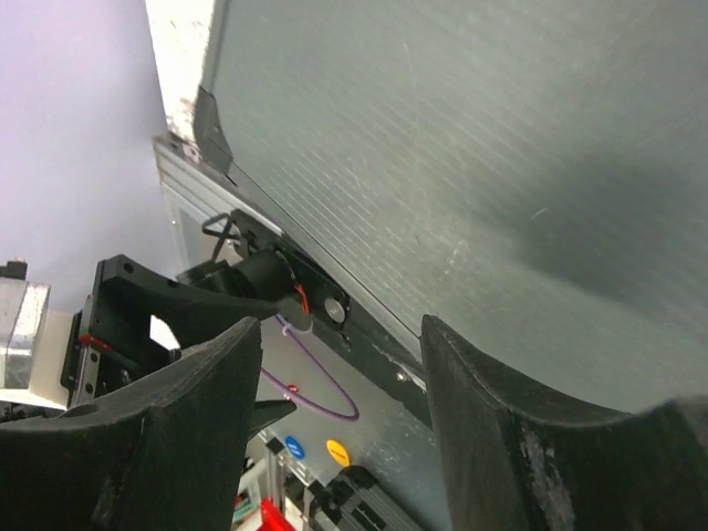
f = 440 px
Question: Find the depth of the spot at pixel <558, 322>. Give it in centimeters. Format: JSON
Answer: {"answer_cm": 18.7}

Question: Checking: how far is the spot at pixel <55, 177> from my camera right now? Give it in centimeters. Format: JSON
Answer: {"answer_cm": 55.2}

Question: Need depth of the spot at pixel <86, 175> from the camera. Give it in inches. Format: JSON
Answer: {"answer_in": 22.9}

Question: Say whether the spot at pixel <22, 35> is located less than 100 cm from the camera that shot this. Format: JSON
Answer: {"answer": true}

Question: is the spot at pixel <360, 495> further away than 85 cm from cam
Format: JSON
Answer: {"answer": false}

